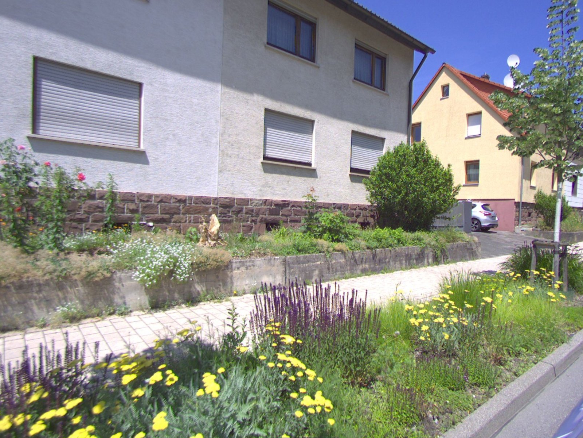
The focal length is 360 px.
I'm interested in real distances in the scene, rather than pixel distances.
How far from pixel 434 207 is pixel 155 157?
734 centimetres

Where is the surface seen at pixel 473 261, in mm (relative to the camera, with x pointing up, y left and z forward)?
(-1159, -5191, 10078)

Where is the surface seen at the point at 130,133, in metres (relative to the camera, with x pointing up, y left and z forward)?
(1.66, 3.24, 7.42)

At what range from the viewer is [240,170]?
8.91m

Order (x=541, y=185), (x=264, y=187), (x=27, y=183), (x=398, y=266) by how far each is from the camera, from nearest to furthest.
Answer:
(x=27, y=183)
(x=398, y=266)
(x=264, y=187)
(x=541, y=185)

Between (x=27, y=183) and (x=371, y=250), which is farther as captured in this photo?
(x=371, y=250)

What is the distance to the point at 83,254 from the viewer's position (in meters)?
5.47

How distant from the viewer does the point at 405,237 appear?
8.72m

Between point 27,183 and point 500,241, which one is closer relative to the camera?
point 27,183

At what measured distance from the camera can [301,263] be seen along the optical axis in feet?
21.5

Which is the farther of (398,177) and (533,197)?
(533,197)

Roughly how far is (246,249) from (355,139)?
22.0 ft

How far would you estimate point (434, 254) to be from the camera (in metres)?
9.25

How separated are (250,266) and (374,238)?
11.1 feet

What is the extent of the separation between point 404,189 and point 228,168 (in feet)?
15.5

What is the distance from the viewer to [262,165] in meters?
9.30

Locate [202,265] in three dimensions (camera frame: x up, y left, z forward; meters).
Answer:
(-0.64, 1.28, 5.30)

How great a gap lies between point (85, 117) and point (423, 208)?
829cm

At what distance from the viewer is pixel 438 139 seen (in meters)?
23.3

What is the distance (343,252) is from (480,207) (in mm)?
13670

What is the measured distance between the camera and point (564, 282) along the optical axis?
254 inches

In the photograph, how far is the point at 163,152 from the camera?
7.75m

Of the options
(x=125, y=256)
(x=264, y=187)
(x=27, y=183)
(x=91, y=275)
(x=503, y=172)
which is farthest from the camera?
(x=503, y=172)
